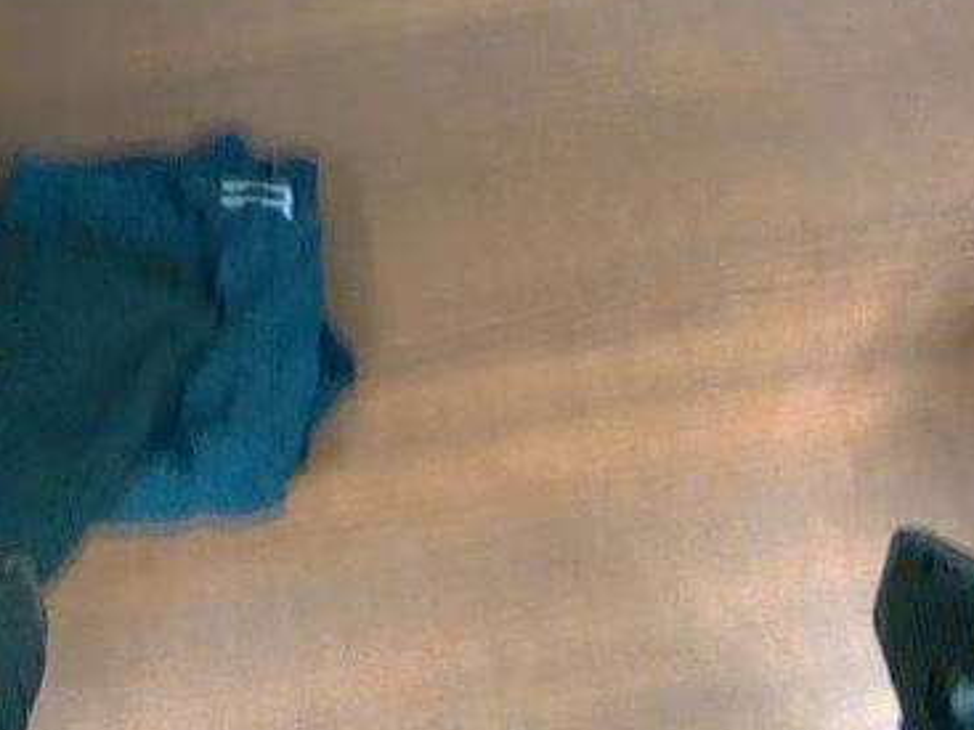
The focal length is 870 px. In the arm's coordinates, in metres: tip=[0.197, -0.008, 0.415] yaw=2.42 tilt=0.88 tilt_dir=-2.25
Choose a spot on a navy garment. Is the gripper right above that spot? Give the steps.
Navy garment: pixel (131, 380)
Where the gripper would land: (494, 643)
Error right in the picture ≈ -0.203 m
Error up in the picture ≈ 0.133 m
Picture right, in the arm's axes = (cos(yaw), sin(yaw)) = (cos(2.42), sin(2.42)) = (-0.751, 0.661)
Picture up, in the arm's axes = (-sin(yaw), cos(yaw)) = (-0.661, -0.751)
Move = error right * picture right + error up * picture up = -0.203 * (-0.751, 0.661) + 0.133 * (-0.661, -0.751) = (0.065, -0.234) m
Goal = tip + move = (0.197, -0.008) + (0.065, -0.234) = (0.262, -0.242) m
Length of the move = sqrt(0.065^2 + (-0.234)^2) = 0.243 m
Lined up (within 0.02 m)? 0.243 >= 0.02, so no
